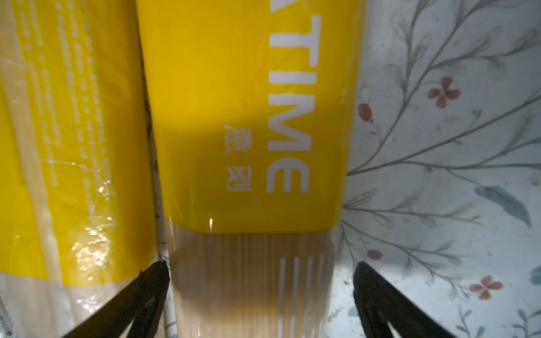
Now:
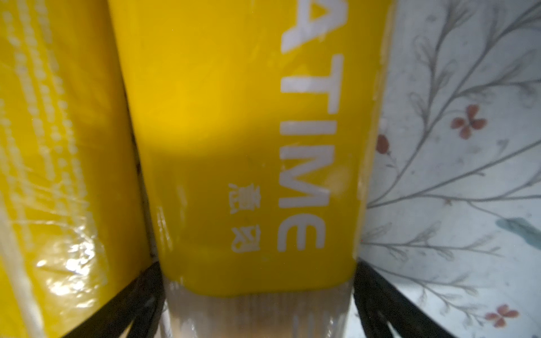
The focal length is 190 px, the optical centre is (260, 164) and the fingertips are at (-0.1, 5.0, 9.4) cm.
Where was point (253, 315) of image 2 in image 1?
[244, 254]
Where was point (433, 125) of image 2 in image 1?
[411, 95]
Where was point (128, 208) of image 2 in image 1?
[138, 162]
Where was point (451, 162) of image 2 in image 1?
[430, 130]
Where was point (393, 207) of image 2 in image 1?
[377, 173]
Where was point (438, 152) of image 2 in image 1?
[417, 120]
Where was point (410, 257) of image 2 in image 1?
[394, 223]
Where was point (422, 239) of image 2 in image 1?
[406, 206]
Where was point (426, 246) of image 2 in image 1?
[409, 212]
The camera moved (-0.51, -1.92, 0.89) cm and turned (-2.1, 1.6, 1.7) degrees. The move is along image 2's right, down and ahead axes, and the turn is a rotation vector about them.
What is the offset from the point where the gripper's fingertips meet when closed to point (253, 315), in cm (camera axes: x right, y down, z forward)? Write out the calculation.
In image 1: (244, 254)
Lens distortion: small
Corrected for the turn = (244, 254) rotated by (2.1, -1.6, -1.7) degrees = (241, 246)
Shift in y = 246 - 315 = -69 px
Pixels from centre = 246 - 164 = 82 px
Depth = (focal length · move down - pixels from centre · move ahead) / shift = (190 · (-1.92) - 82 · 0.89) / (-69) = (-364.8 - 72.98) / (-69) = -437.78 / (-69) = 6.3 cm
Right of the camera ≈ -0.3 cm
Down from the camera ≈ 4.7 cm
Offset = (right, down, depth) - fingertips = (-0.3, 4.7, 6.3) - (-0.1, 5.0, 9.4) = (-0.2, -0.3, -3.1) cm
Between the fingers? maybe
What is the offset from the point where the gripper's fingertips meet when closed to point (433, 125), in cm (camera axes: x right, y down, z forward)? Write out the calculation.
In image 1: (411, 95)
Lens distortion: small
Corrected for the turn = (411, 95) rotated by (2.1, -1.6, -1.7) degrees = (402, 84)
Shift in y = 84 - 125 = -41 px
Pixels from centre = 84 - 164 = -80 px
Depth = (focal length · move down - pixels from centre · move ahead) / shift = (190 · (-1.92) - (-80) · 0.89) / (-41) = (-364.8 - (-71.2)) / (-41) = -293.6 / (-41) = 7.2 cm
Right of the camera = (x - centre x) · depth / focal length = (433 - 260) · 7.2 / 190 = 6.6 cm
Down from the camera = (y - centre y) · depth / focal length = (125 - 164) · 7.2 / 190 = -1.5 cm
Offset = (right, down, depth) - fingertips = (6.6, -1.5, 7.2) - (-0.1, 5.0, 9.4) = (6.7, -6.5, -2.2) cm
Between the fingers? no
